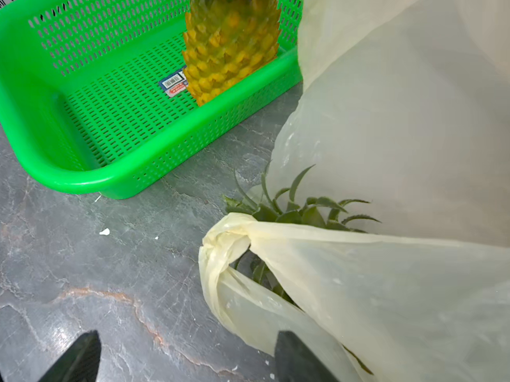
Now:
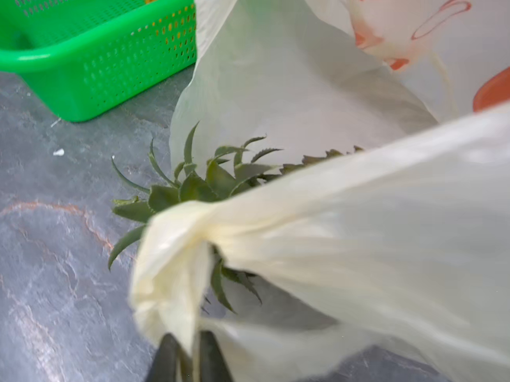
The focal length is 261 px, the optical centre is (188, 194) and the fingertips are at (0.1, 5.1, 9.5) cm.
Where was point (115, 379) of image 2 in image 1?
out of view
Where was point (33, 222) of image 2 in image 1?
[86, 310]
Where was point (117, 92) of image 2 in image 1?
[160, 172]
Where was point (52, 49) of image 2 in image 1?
[111, 170]
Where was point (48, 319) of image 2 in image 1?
out of view
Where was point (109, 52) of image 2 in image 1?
[161, 158]
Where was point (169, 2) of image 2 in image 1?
[225, 104]
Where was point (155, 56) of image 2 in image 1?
[198, 138]
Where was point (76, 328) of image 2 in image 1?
out of view
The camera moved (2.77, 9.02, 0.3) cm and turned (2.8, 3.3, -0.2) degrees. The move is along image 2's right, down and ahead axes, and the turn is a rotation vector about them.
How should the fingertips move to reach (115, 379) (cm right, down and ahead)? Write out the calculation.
In image 1: out of view, so can't triangulate
Depth by eye ≈ 17.7 cm
Right of the camera ≈ -4.9 cm
Down from the camera ≈ 11.7 cm
From the fingertips = (right, down, depth) − fingertips = (-4.9, 11.7, 17.7) − (0.1, 5.1, 9.5) = (-5.0, 6.6, 8.2) cm
If I closed now, would that point be between the fingertips? no
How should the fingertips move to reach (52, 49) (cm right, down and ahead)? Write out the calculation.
In image 1: (111, 170)
Lens distortion: small
With the camera's turn undone = (111, 170) rotated by (-2.8, -3.3, 0.2) degrees = (95, 182)
Disparity in y = 182 − 49 = 133 px
Pixels from centre = 182 − 194 = -12 px
Depth = (focal length × move down − pixels from centre × move ahead) / disparity = (261 × 9.02 − (-12) × 0.3) / 133 = (2354.22 − (-3.6)) / 133 = 2357.82 / 133 = 17.7 cm
Right of the camera ≈ -9.2 cm
Down from the camera ≈ -9.2 cm
From the fingertips = (right, down, depth) − fingertips = (-9.2, -9.2, 17.7) − (0.1, 5.1, 9.5) = (-9.3, -14.3, 8.2) cm
If I closed now, would that point be between the fingertips? no
